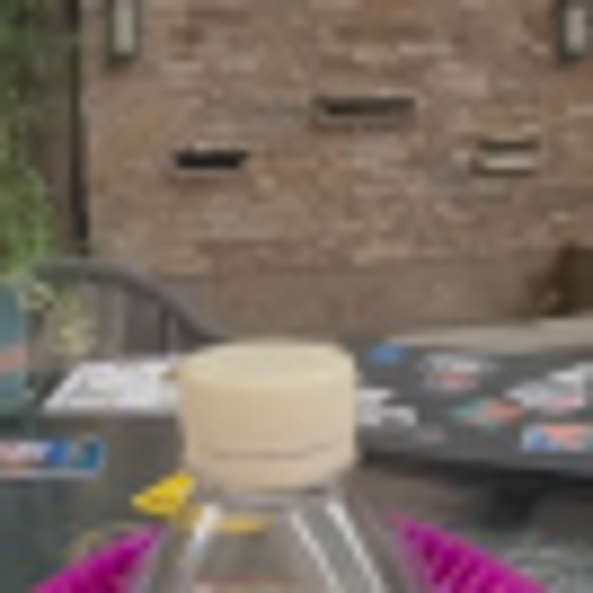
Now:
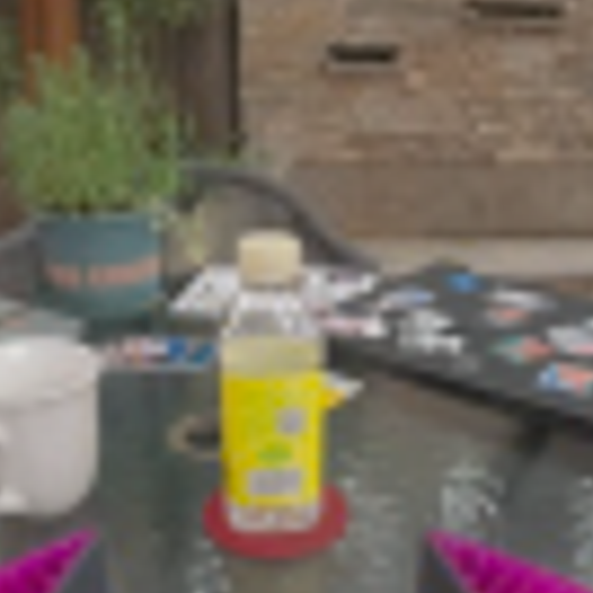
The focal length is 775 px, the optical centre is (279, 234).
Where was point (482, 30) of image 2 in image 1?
[331, 129]
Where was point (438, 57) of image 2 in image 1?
[287, 159]
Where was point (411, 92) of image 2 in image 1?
[261, 197]
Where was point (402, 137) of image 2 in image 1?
[255, 243]
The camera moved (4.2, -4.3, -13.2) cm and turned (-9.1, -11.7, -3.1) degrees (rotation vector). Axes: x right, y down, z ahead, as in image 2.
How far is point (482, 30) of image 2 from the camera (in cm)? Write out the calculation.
In image 1: (331, 129)
Lens distortion: too large to triangulate
Depth ~ 331.1 cm
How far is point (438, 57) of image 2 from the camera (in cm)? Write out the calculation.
In image 1: (287, 159)
Lens distortion: too large to triangulate
Depth ~ 334.1 cm
